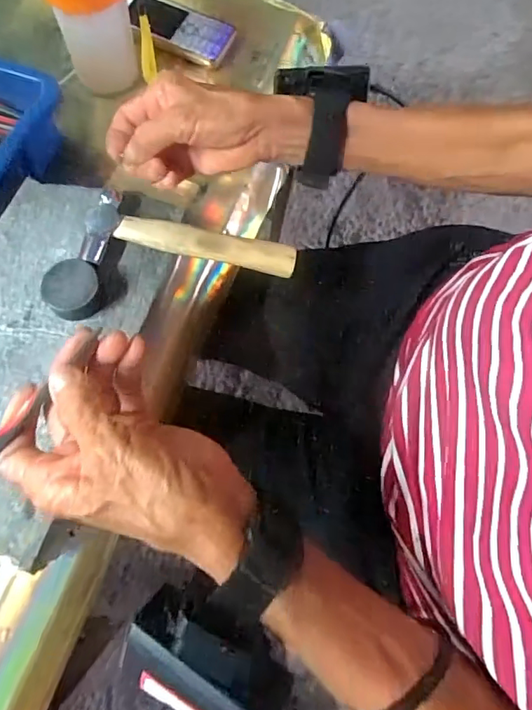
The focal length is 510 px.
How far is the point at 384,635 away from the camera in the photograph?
249 millimetres

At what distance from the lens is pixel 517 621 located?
0.833 feet

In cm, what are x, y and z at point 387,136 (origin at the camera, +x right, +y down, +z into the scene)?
(8.2, -14.9, 32.1)

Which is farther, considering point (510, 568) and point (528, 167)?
point (528, 167)

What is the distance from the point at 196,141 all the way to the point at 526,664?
31.0 cm

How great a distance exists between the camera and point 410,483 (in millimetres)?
327

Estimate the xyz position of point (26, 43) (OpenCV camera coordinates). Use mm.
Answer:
(-247, -322, 455)

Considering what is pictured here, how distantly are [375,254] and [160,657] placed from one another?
363 mm

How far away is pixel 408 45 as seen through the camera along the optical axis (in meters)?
1.129

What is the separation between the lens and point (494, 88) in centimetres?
117.9

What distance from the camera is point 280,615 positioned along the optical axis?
0.774 feet

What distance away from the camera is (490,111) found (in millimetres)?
315

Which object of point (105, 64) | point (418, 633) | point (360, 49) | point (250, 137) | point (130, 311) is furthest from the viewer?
point (360, 49)

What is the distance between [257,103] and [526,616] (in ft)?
0.971

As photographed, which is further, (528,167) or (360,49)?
(360,49)

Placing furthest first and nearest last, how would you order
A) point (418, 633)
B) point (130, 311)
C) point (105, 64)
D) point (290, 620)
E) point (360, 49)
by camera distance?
point (360, 49), point (105, 64), point (130, 311), point (418, 633), point (290, 620)

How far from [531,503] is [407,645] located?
8.2 cm

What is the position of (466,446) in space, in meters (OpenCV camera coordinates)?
(0.108, 0.044, 0.297)

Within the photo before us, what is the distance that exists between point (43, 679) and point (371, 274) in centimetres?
39.8

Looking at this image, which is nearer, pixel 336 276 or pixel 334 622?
pixel 334 622

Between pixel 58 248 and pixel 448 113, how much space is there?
28.8 centimetres

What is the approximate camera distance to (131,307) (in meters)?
0.346

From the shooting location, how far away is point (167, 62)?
46.2cm
